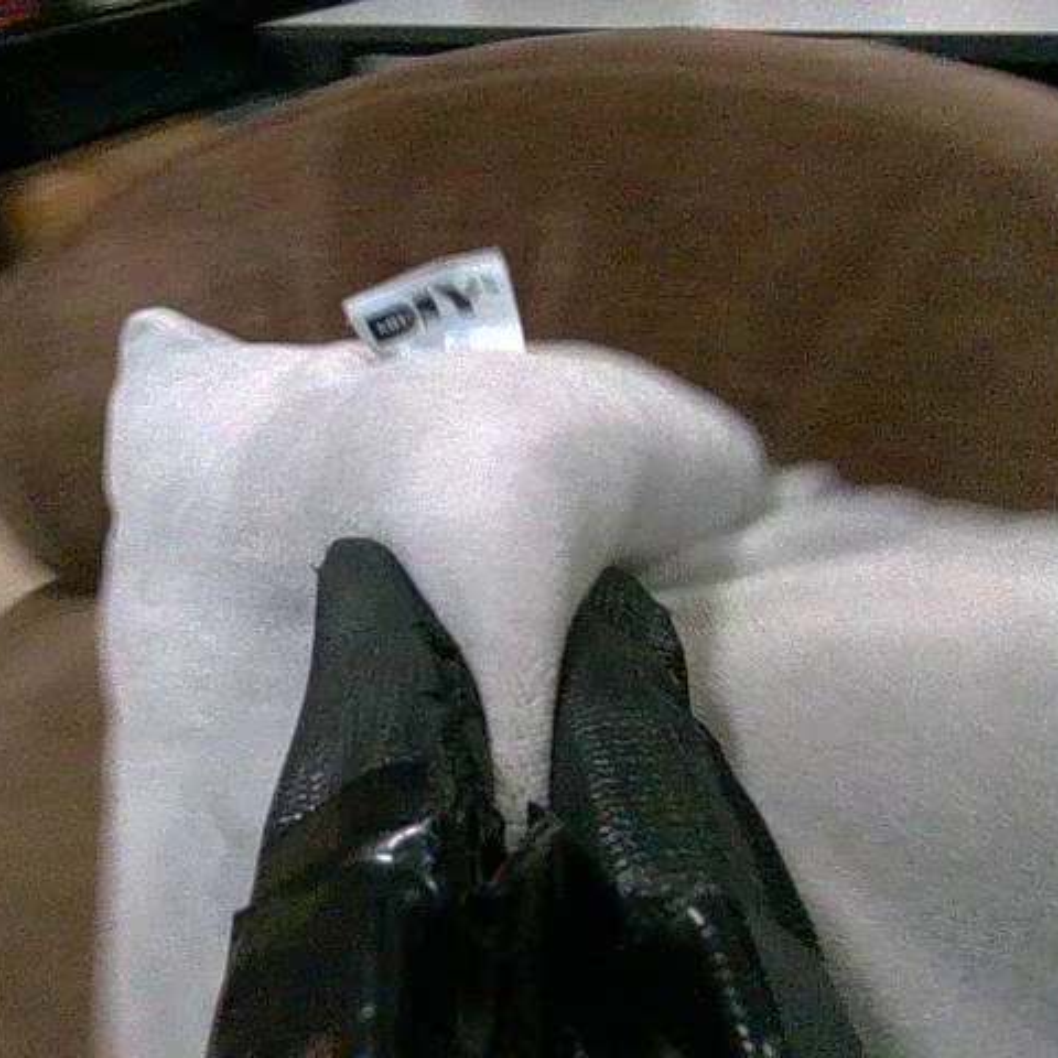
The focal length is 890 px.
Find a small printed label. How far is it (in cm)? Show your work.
Position in the image: (448, 307)
Opposite edges: (356, 331), (513, 298)
Size in pixels = √((513 − 356)² + (331 − 298)²) = 160 px
True size ≈ 11.9 cm
Depth = focal length × true size / size in pixels = 890 × 11.9 / 160 = 66.2 cm
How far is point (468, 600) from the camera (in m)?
0.07
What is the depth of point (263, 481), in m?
0.12
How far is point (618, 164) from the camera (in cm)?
58.3
